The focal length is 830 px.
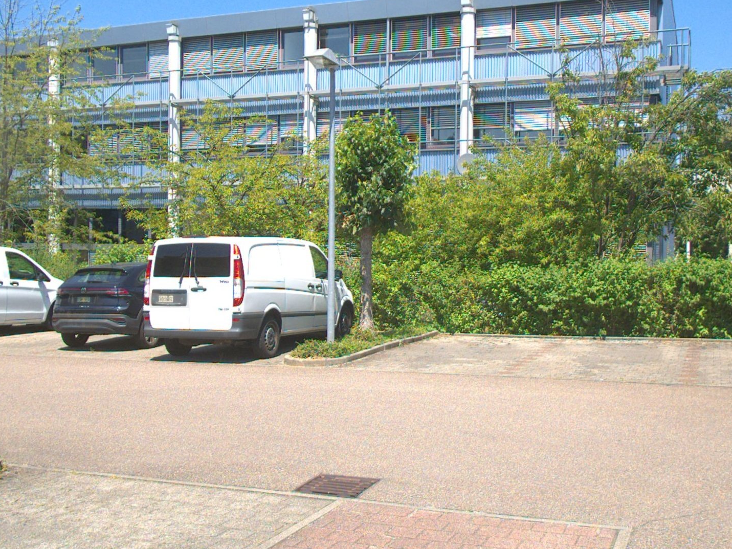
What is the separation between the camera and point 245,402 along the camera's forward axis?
948 centimetres

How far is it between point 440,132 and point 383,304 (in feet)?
46.5

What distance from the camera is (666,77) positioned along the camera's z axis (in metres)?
26.3

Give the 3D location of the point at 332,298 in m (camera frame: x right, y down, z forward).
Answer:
(-0.53, 0.37, 13.07)

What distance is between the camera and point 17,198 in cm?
3075

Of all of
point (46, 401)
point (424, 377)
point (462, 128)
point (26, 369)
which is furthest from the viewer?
point (462, 128)

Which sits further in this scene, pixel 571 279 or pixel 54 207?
pixel 54 207

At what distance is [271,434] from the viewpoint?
775cm

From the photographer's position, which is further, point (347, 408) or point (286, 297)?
point (286, 297)

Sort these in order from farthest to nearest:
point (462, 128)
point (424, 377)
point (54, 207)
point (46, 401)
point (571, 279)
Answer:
point (54, 207)
point (462, 128)
point (571, 279)
point (424, 377)
point (46, 401)

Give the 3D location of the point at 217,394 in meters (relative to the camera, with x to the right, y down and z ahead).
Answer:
(-1.80, 1.39, 10.08)

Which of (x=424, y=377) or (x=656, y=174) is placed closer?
(x=424, y=377)

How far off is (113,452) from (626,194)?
45.2 feet

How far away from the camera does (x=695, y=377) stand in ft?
34.1

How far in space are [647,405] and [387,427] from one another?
2.82m

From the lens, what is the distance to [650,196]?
59.6 ft

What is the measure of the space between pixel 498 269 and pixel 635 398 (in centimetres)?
738

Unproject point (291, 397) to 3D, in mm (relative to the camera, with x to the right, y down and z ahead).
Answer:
(-859, 1364, 9652)

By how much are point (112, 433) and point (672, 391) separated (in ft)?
20.3

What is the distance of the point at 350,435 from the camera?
7.58 m

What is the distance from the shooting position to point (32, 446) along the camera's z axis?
25.0 feet

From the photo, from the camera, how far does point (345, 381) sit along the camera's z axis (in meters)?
10.7

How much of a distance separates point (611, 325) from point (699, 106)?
17.3 ft
